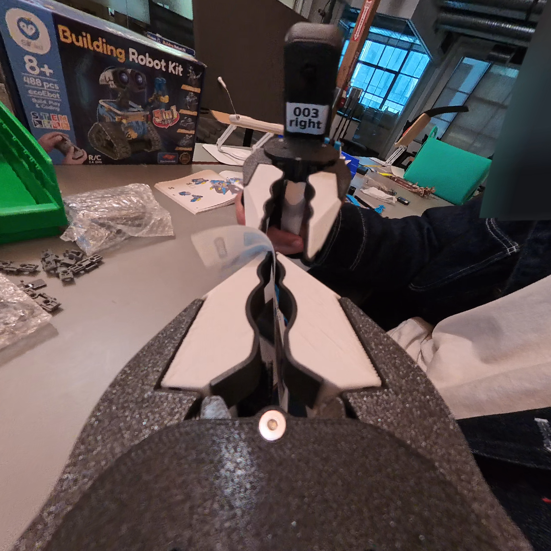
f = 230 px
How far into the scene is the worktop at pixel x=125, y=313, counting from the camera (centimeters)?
Around 26.5 cm.

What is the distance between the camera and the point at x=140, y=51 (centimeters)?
Its depth is about 41.5 cm.

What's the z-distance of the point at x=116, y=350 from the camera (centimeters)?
23.3 cm from the camera.

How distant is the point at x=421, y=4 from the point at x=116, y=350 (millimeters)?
Around 6820 mm, point to point.

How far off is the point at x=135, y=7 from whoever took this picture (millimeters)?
About 2675 mm from the camera.

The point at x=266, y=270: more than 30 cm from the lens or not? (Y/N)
N

